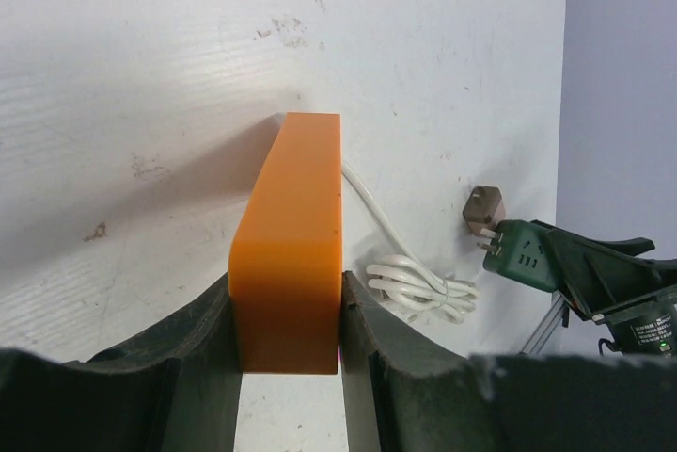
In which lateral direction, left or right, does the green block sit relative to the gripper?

Right.

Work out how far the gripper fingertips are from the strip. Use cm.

4.0cm.

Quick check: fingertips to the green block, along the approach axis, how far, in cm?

14.3cm.

